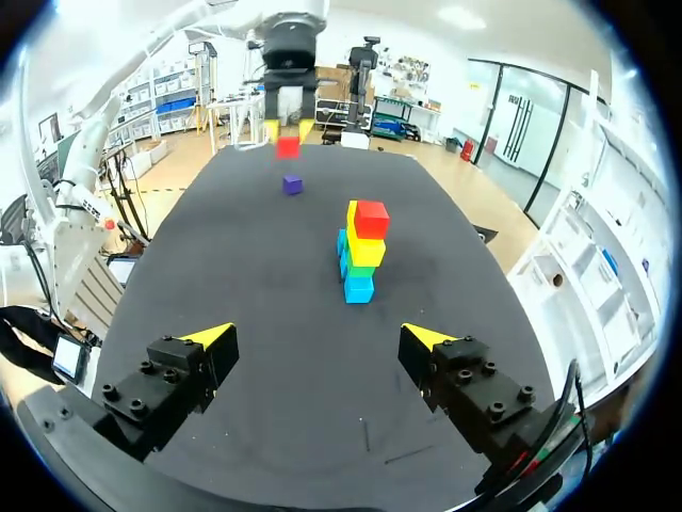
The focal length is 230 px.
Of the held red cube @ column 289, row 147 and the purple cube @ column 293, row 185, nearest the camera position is the held red cube.
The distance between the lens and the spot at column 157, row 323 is 218 millimeters.
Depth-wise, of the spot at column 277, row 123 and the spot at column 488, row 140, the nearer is the spot at column 277, row 123.
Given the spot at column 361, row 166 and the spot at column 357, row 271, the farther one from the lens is the spot at column 361, row 166.
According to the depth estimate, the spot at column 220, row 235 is 348 millimeters from the camera.
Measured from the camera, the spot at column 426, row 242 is 392 millimeters away.
